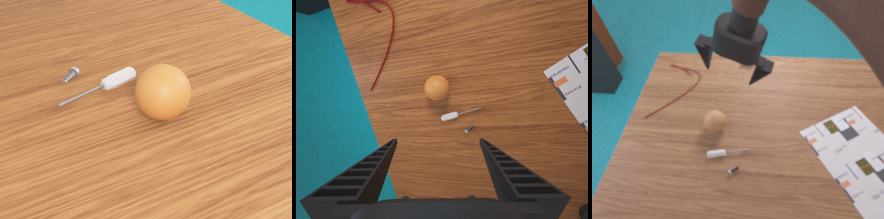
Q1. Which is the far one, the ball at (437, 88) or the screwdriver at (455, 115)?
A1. That's the screwdriver.

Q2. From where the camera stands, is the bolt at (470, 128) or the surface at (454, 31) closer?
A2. The nearer one is the surface at (454, 31).

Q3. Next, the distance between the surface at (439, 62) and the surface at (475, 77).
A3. approx 10.7 cm

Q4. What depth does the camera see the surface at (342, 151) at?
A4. Approximately 174.0 cm.

